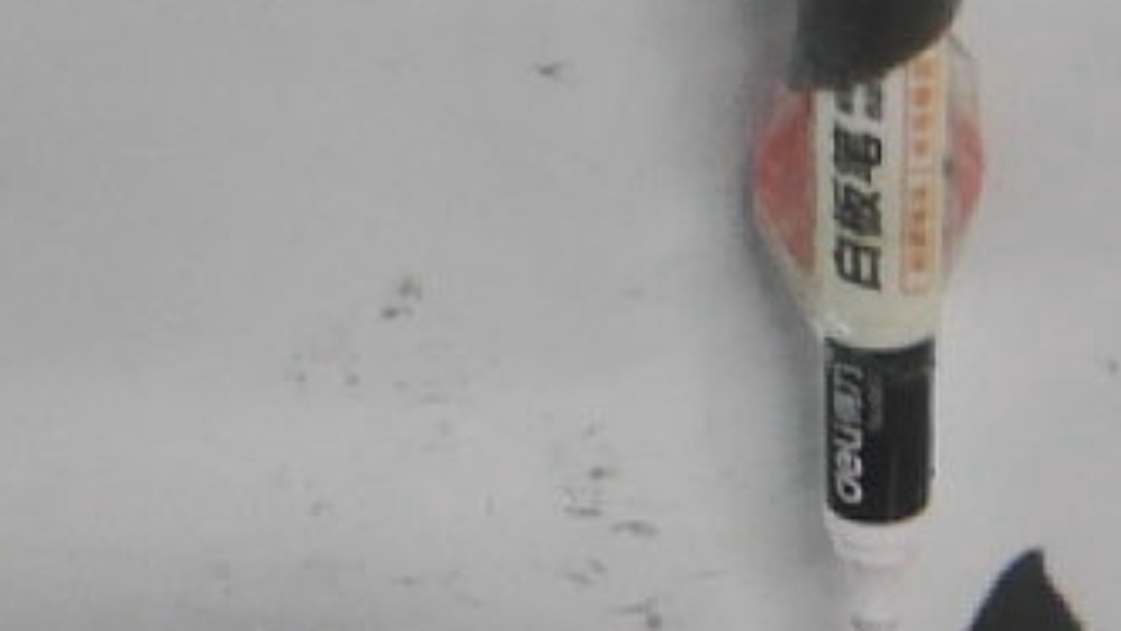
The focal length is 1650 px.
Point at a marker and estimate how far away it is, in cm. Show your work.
Location: (869, 177)
Opposite edges: (758, 157), (981, 161)
Apparent size = sqrt((981 - 758)**2 + (161 - 157)**2) = 223 px
True size ~ 2.9 cm
Depth = focal length * true size / apparent size = 1650 * 2.9 / 223 = 21.5 cm
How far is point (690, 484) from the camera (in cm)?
25.2
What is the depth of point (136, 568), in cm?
26.3
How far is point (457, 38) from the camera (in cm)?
21.8
